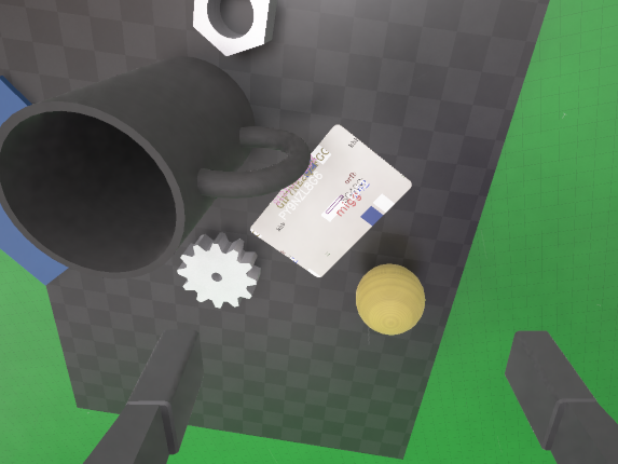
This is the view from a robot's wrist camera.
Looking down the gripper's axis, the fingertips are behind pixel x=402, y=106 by 0.132 m.
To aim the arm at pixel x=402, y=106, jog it 0.032 m to the right and 0.036 m up.
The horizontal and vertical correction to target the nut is 0.058 m to the left and 0.080 m up.
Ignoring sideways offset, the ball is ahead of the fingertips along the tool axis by 0.102 m.
